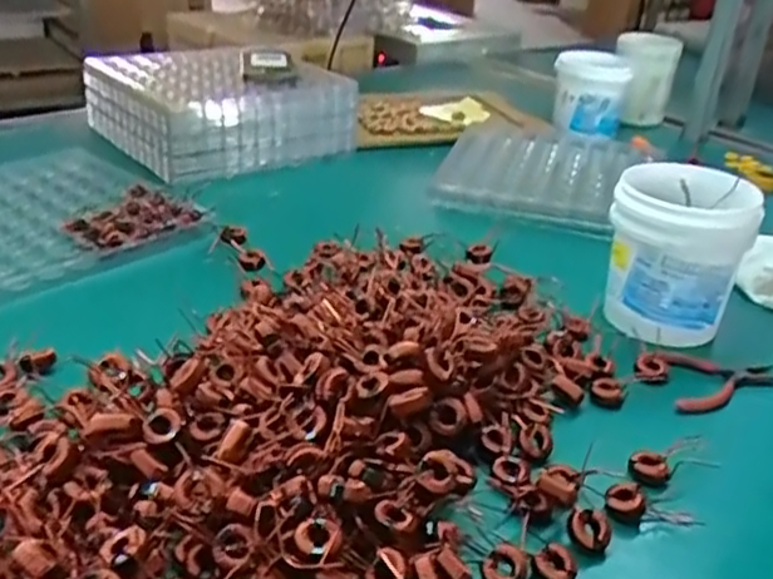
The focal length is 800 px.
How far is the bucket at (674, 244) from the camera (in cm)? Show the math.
Endpoints: (684, 163), (684, 348)
Real size ≈ 17.8 cm
Size in the image = 348 - 163 = 185 px
Distance from the camera = focal length · real size / size in the image = 800 · 17.8 / 185 = 77.0 cm
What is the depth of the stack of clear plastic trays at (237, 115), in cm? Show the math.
Endpoints: (88, 122), (358, 104)
Real size ≈ 38.2 cm
Size in the image = √((358 - 88)² + (122 - 104)²) = 271 px
Distance from the camera = focal length · real size / size in the image = 800 · 38.2 / 271 = 112.8 cm
